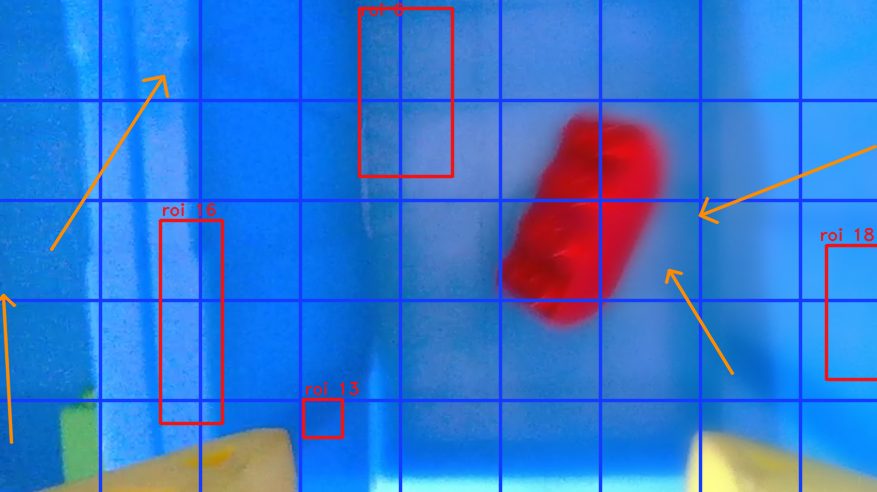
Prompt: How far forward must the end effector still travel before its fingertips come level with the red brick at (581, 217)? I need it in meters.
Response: 0.094

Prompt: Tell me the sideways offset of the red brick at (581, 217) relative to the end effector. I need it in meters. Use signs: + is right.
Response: 0.027

